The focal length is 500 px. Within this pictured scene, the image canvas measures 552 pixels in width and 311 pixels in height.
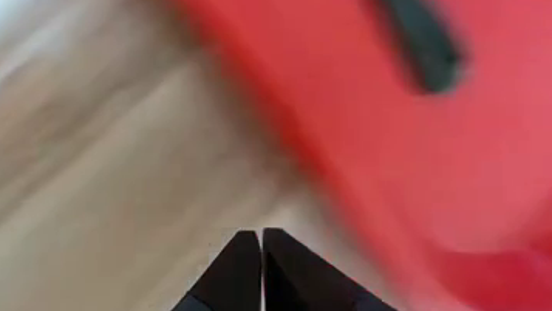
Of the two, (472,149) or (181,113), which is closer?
(181,113)

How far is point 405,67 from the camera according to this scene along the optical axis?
13.9 cm

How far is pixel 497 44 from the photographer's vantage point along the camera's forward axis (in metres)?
0.153

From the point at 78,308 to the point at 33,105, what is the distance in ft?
0.154

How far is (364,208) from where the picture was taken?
0.433ft

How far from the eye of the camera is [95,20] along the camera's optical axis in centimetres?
10.4

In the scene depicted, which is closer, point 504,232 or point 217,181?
point 217,181

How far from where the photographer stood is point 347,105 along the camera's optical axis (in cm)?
13.2

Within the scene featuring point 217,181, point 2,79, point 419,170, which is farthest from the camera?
point 419,170

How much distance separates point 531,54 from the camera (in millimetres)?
160

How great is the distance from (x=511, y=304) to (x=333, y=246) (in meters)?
0.055

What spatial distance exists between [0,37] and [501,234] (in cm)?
14.9

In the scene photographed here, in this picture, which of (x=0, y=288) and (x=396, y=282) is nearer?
(x=0, y=288)

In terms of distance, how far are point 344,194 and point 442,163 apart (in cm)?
3.5

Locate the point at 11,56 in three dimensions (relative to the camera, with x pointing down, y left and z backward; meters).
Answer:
(-0.021, 0.055, -0.098)

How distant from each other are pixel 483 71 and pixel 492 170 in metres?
0.030

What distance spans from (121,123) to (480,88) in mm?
103

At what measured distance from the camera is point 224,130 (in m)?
0.121

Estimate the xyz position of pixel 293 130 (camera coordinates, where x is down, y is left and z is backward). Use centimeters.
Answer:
(-0.6, -0.4, -12.6)

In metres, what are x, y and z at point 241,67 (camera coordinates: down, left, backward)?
(-0.021, 0.008, -0.119)

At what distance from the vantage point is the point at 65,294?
10.8 cm

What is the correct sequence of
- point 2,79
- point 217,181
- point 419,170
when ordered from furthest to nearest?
point 419,170, point 217,181, point 2,79

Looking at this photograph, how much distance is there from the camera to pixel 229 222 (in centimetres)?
12.4
